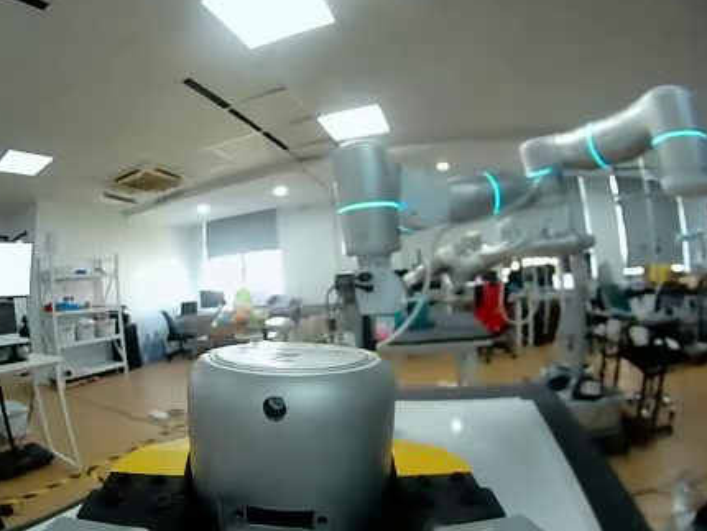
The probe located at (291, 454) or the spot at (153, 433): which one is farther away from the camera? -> spot at (153, 433)
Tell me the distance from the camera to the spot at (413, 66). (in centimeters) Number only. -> 239
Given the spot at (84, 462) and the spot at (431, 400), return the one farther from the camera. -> spot at (84, 462)
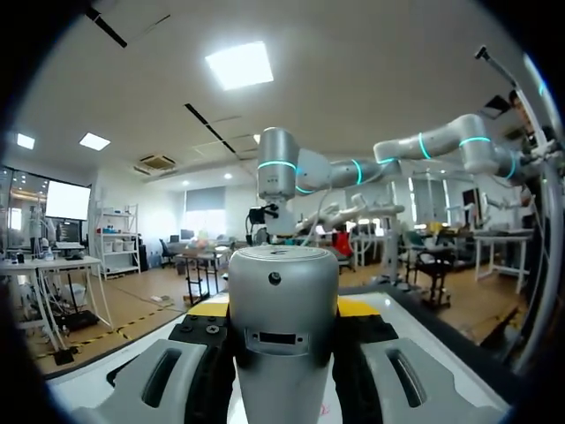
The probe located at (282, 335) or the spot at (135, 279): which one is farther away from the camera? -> spot at (135, 279)
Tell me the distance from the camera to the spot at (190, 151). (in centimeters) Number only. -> 322
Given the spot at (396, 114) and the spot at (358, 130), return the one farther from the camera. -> spot at (358, 130)
